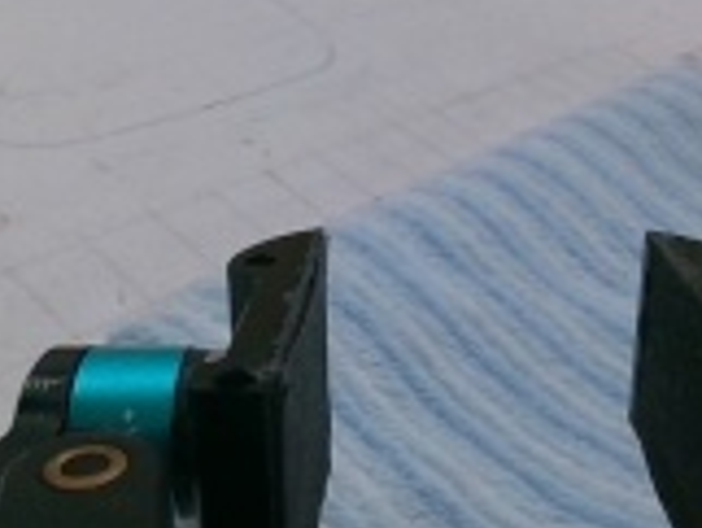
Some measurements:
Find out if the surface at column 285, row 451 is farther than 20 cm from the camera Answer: no
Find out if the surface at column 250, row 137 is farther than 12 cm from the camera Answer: yes
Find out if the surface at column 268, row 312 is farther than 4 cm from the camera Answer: yes
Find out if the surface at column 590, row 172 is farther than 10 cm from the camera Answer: yes
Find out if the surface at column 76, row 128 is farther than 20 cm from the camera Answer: yes
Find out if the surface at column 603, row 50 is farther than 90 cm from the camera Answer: no
